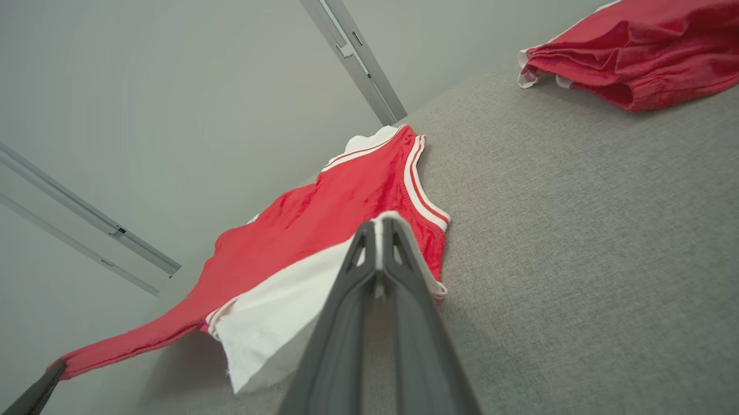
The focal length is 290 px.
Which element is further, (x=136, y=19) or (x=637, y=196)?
(x=136, y=19)

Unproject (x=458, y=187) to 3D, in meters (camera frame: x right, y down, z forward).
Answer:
(0.082, -0.017, 0.260)

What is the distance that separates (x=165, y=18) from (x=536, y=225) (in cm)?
86.5

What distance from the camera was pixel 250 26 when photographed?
654 mm

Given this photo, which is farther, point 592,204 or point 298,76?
point 298,76

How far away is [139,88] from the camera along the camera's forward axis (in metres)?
0.726

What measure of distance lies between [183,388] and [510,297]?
351 mm

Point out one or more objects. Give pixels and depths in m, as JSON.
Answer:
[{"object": "white sleeve", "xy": [276, 310], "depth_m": 0.135}]

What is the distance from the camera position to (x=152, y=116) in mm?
768

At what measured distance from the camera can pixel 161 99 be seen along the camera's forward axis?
2.439 feet

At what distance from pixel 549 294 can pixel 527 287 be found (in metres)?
0.013

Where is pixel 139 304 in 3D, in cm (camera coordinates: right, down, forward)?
(-77.0, 33.1, 92.9)

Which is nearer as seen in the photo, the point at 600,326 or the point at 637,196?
the point at 600,326

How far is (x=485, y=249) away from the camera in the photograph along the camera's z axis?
204 mm

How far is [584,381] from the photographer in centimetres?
13.6

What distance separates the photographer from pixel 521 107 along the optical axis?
0.954 ft

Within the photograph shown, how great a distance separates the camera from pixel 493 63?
42.4 cm

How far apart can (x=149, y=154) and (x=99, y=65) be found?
252mm
